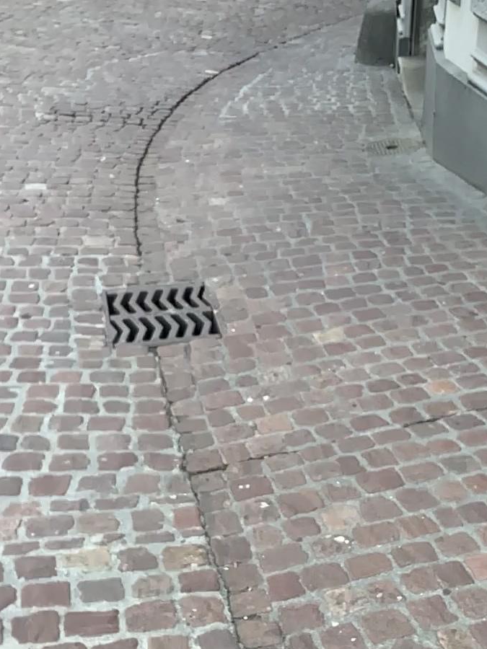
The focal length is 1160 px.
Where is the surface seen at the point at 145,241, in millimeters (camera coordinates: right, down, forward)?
(-391, -330, 4665)

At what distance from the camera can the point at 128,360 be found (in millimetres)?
3697

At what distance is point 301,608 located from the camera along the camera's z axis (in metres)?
2.46

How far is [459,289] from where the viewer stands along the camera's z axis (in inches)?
161

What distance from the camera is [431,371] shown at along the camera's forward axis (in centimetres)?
349

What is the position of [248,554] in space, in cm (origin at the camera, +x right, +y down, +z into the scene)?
(1, 53, 267)

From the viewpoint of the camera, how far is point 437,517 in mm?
2747

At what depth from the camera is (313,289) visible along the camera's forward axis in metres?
4.18

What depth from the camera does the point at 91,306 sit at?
4085mm

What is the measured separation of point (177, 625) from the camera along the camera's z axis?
2.43 m

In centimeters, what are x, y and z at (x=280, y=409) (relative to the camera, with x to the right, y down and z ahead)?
(11, 24, 334)

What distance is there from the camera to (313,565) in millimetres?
2609
